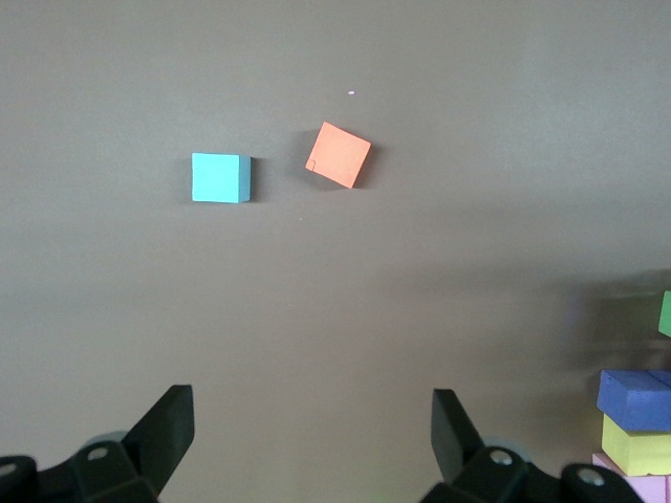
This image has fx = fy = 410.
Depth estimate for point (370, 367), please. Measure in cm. 61 cm
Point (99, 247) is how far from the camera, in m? 0.59 m
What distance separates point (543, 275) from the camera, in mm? 571 mm
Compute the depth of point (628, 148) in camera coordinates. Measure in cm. 53 cm
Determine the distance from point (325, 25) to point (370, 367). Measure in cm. 48 cm
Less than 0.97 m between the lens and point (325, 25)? Yep
